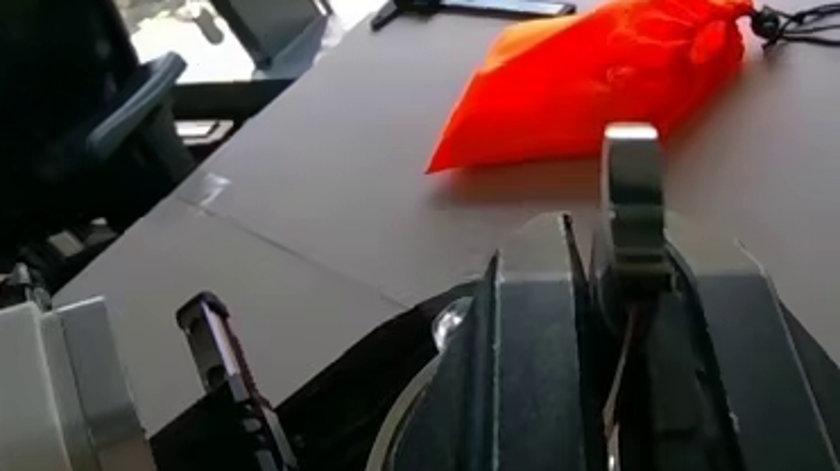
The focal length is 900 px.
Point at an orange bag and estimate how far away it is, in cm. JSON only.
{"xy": [646, 57], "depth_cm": 48.3}
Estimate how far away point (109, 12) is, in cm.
111.8
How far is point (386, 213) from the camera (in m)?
0.574
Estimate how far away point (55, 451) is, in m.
0.174
